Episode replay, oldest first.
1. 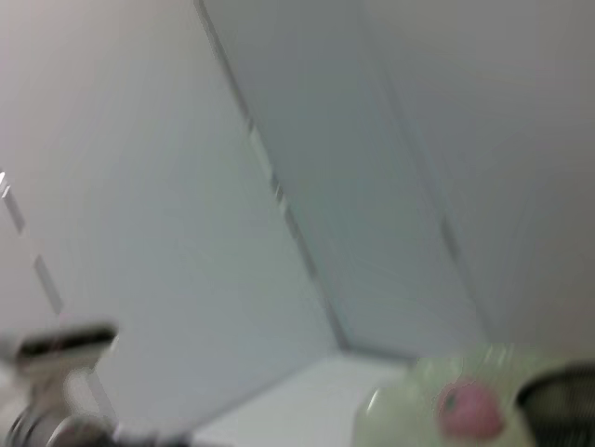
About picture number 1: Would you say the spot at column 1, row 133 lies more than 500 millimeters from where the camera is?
Yes.
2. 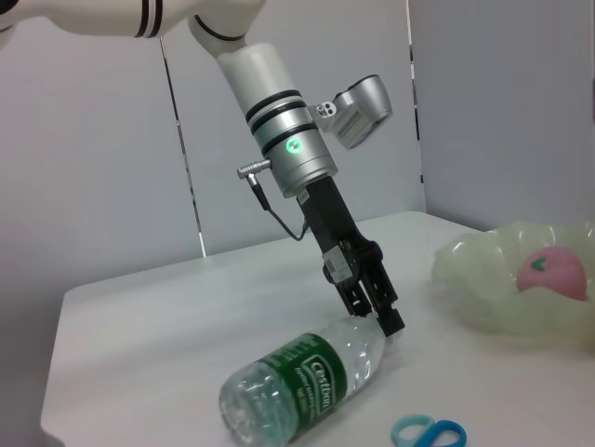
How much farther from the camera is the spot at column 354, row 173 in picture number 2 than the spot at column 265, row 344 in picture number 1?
143 millimeters.
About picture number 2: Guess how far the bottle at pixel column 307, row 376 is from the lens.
Around 404 millimeters.
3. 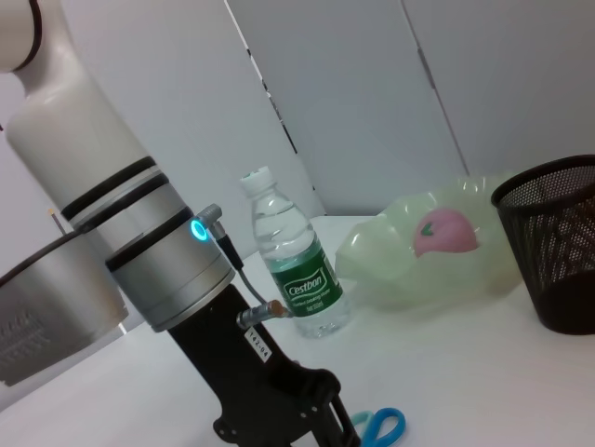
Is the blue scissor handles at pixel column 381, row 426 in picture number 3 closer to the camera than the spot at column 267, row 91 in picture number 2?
Yes.
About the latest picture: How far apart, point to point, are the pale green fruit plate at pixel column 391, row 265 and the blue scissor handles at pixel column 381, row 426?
Around 257 millimeters.
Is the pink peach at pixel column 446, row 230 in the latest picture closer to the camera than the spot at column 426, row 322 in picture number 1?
Yes.
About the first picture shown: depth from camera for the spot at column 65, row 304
Around 714 millimeters.
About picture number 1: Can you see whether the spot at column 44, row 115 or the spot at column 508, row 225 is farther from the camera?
The spot at column 44, row 115.
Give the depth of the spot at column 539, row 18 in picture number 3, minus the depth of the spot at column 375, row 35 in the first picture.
-82 millimeters.
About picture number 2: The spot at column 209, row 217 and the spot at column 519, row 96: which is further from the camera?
The spot at column 209, row 217.
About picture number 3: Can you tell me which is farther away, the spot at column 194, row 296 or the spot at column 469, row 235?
The spot at column 469, row 235.
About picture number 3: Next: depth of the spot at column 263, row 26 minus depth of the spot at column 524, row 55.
Around 352 millimeters.
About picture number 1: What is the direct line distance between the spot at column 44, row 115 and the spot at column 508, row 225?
Around 574 millimeters.
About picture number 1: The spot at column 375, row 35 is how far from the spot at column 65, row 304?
Around 493 millimeters.
